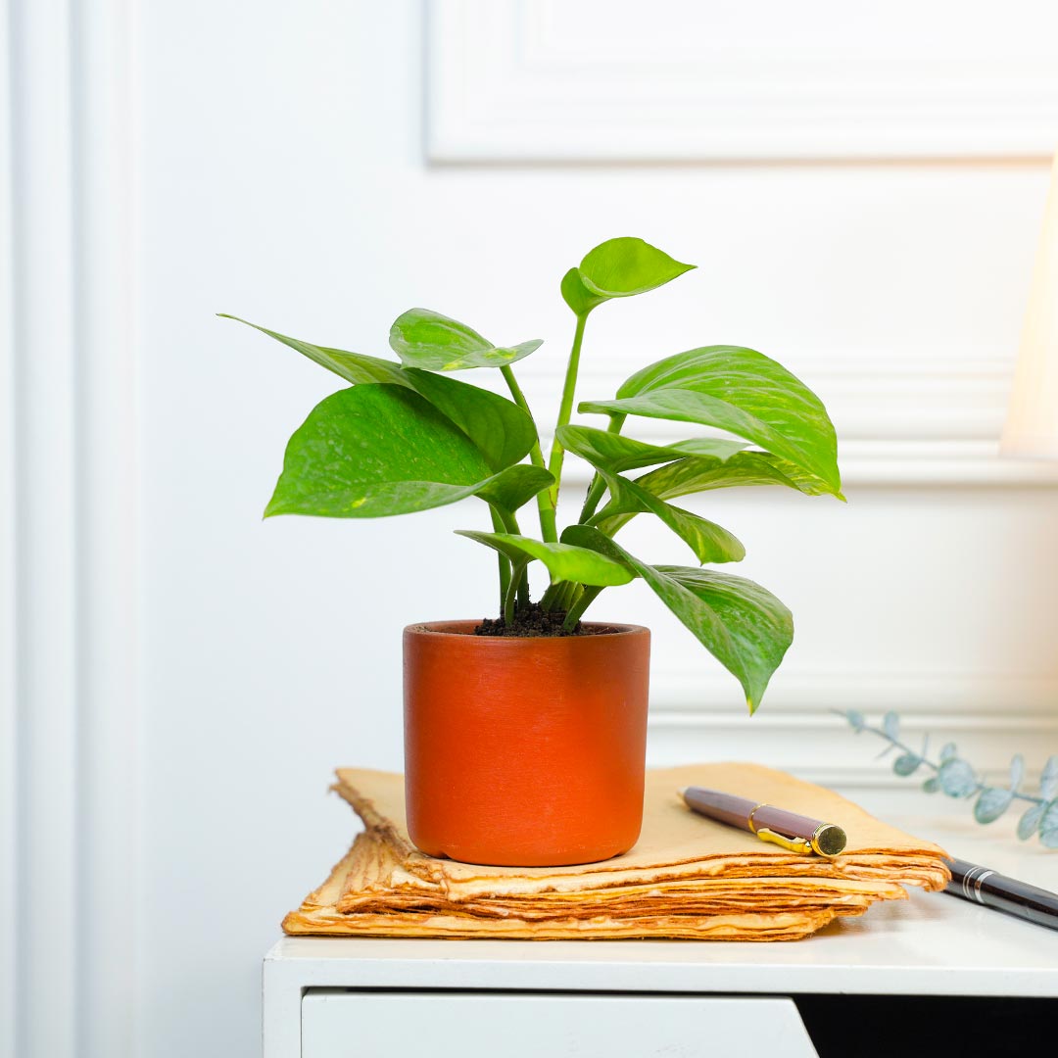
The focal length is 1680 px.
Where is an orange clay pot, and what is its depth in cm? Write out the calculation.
Location: (525, 744)
Edges: (405, 740), (646, 745)
Apparent span = √((646 − 405)² + (745 − 740)²) = 241 px
True span ≈ 9.3 cm
Depth = focal length × true span ÷ apparent span = 1680 × 9.3 ÷ 241 = 64.8 cm
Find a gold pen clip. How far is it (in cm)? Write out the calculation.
Location: (786, 841)
Edges: (754, 831), (814, 850)
Apparent span = √((814 − 754)² + (850 − 831)²) = 63 px
True span ≈ 2.5 cm
Depth = focal length × true span ÷ apparent span = 1680 × 2.5 ÷ 63 = 66.7 cm
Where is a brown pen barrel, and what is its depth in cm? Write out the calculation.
Location: (721, 806)
Edges: (684, 793), (748, 816)
Apparent span = √((748 − 684)² + (816 − 793)²) = 68 px
True span ≈ 3.0 cm
Depth = focal length × true span ÷ apparent span = 1680 × 3.0 ÷ 68 = 74.1 cm
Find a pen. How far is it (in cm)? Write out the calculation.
Location: (768, 822)
Edges: (682, 793), (844, 845)
Apparent span = √((844 − 682)² + (845 − 793)²) = 170 px
True span ≈ 6.9 cm
Depth = focal length × true span ÷ apparent span = 1680 × 6.9 ÷ 170 = 68.2 cm
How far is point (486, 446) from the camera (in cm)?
65.8
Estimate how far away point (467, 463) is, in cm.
64.0
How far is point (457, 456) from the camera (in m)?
0.639
